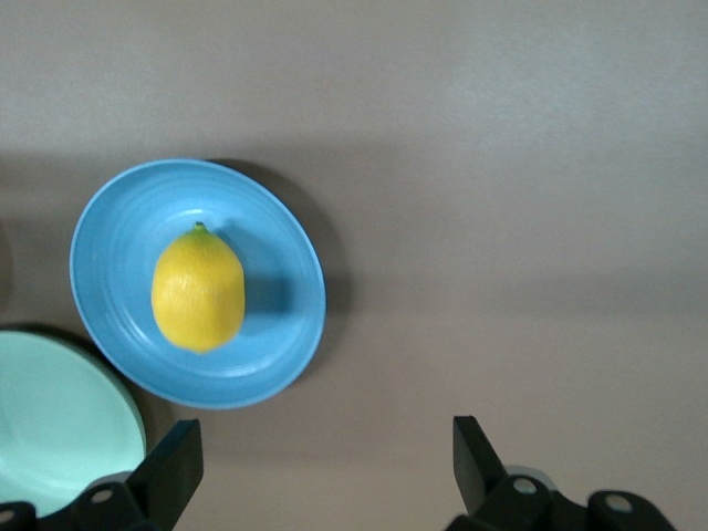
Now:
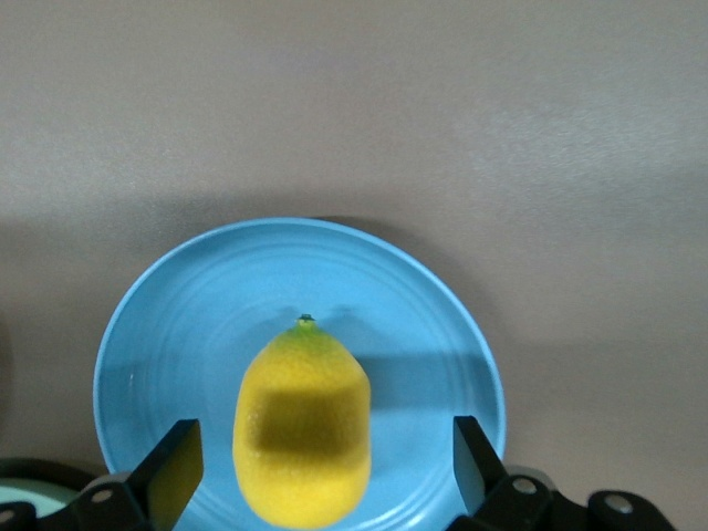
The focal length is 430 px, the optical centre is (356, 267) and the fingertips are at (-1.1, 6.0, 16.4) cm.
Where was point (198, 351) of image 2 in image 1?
[139, 249]
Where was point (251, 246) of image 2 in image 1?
[167, 177]
